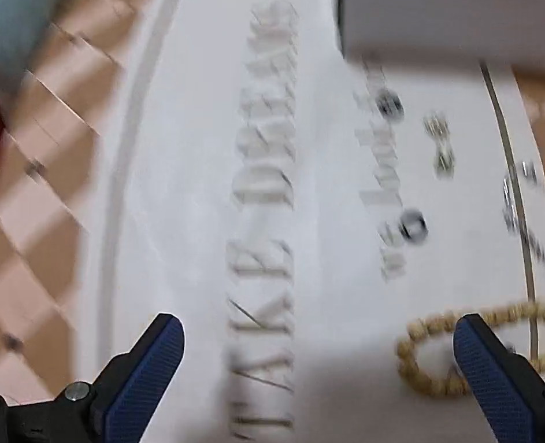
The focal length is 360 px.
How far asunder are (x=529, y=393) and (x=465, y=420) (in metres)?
0.092

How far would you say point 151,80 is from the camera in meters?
0.209

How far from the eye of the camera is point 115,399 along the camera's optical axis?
7.1 cm

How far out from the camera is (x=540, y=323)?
13.5cm

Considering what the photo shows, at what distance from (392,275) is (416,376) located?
0.049m

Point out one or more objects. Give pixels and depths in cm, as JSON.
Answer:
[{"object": "worktop", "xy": [43, 193], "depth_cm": 19.9}]

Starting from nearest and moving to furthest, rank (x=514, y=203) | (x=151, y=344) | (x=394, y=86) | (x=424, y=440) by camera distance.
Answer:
(x=151, y=344) → (x=424, y=440) → (x=514, y=203) → (x=394, y=86)

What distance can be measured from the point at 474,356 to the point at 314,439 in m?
0.088

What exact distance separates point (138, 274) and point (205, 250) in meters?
0.039

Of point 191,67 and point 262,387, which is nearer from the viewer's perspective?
point 262,387

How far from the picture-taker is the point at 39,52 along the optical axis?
0.247 meters

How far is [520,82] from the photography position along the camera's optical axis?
0.174m

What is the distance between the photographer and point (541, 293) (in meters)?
0.139

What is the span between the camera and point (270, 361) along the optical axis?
0.499 feet

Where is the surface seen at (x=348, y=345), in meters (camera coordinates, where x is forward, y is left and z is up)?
(0.149, -0.033, -0.056)

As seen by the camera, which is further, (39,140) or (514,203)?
(39,140)

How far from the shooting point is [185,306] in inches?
6.50

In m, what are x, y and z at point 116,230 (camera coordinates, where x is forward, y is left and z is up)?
(0.182, 0.086, -0.005)
